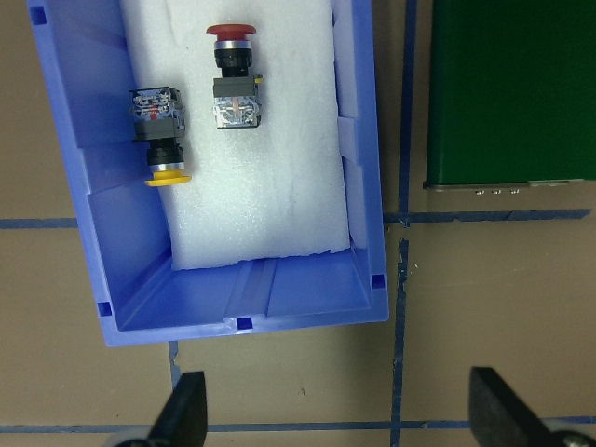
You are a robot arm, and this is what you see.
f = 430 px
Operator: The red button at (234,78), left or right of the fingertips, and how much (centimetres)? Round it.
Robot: left 6
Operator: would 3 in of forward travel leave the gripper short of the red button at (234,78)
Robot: Yes
